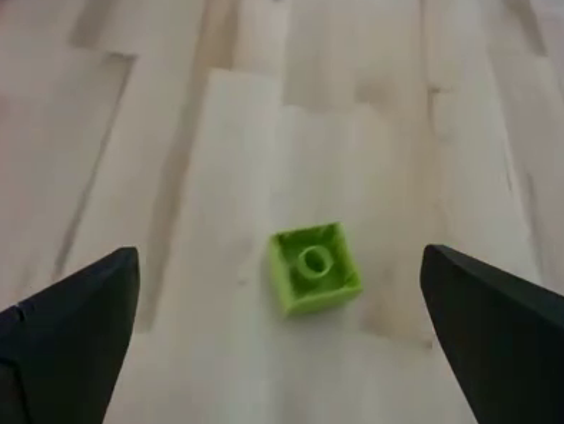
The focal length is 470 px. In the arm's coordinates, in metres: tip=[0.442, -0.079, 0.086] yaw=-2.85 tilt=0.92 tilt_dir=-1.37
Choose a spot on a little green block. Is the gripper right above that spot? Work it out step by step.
Little green block: at (314, 267)
Going straight down, the gripper lands at: (242, 355)
Error right in the picture ≈ 0.030 m
Error up in the picture ≈ 0.034 m
Picture right, in the arm's axes = (cos(yaw), sin(yaw)) = (cos(-2.85), sin(-2.85)) = (-0.958, -0.287)
Picture up, in the arm's axes = (-sin(yaw), cos(yaw)) = (0.287, -0.958)
Move = error right * picture right + error up * picture up = 0.030 * (-0.958, -0.287) + 0.034 * (0.287, -0.958) = (-0.019, -0.041) m
Goal = tip + move = (0.442, -0.079) + (-0.019, -0.041) = (0.423, -0.120) m
Length of the move = sqrt((-0.019)^2 + (-0.041)^2) = 0.045 m
Lined up (within 0.02 m)? 0.045 >= 0.02, so no
